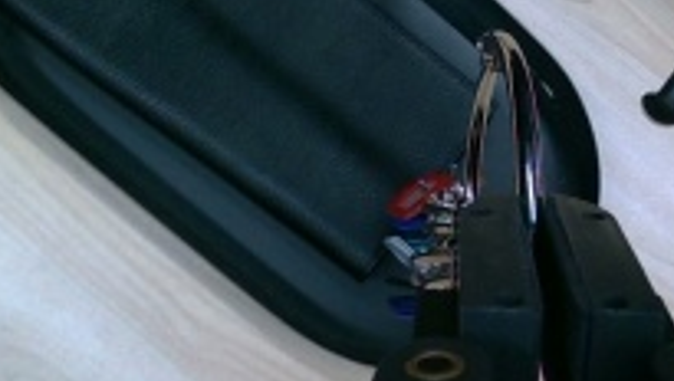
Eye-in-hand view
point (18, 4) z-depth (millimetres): 314
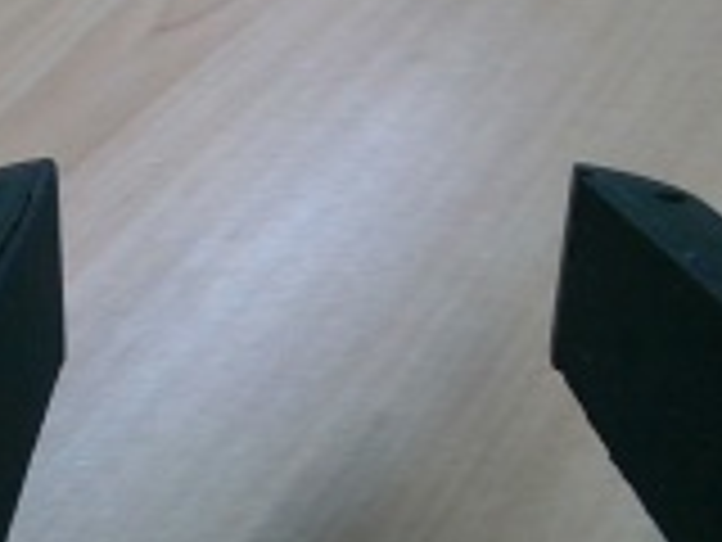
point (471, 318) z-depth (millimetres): 155
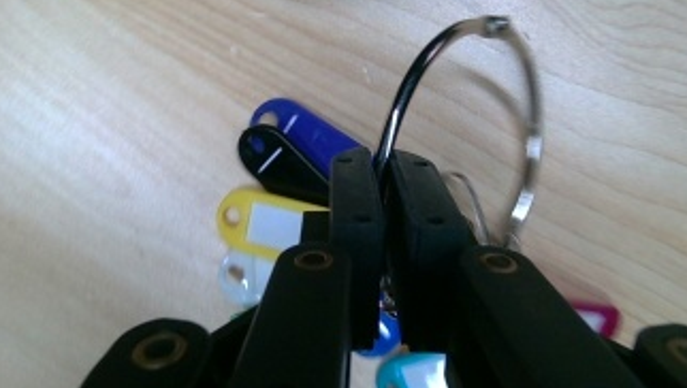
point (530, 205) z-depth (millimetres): 170
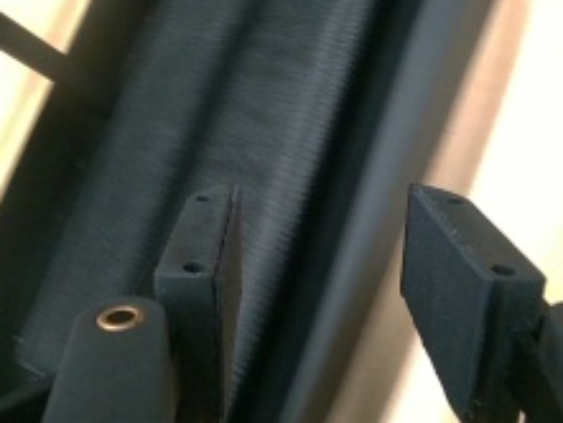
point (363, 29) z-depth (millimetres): 180
